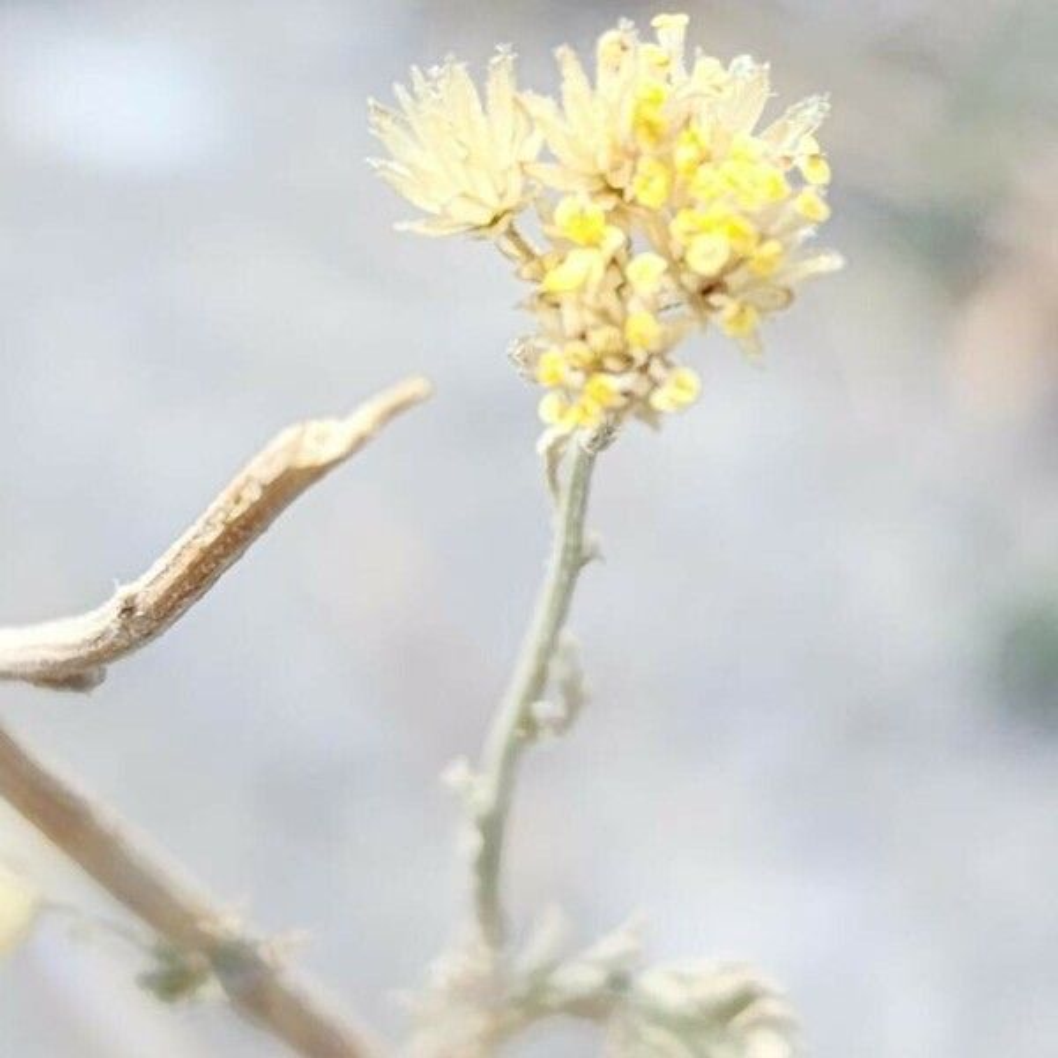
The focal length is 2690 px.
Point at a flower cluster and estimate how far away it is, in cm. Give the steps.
Location: (621, 208)
Endpoints: (371, 113), (833, 268)
Apparent size = sqrt((833 - 371)^2 + (268 - 113)^2) = 487 px
True size: about 2.0 cm
Distance from the camera = focal length * true size / apparent size = 2690 * 2.0 / 487 = 11.0 cm
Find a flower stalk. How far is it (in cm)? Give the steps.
Location: (528, 693)
Endpoints: (482, 937), (588, 443)
Apparent size = sqrt((588 - 482)^2 + (937 - 443)^2) = 505 px
True size: about 2.4 cm
Distance from the camera = focal length * true size / apparent size = 2690 * 2.4 / 505 = 12.8 cm
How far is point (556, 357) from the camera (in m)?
0.105
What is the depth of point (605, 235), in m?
0.106
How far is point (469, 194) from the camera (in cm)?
11.0
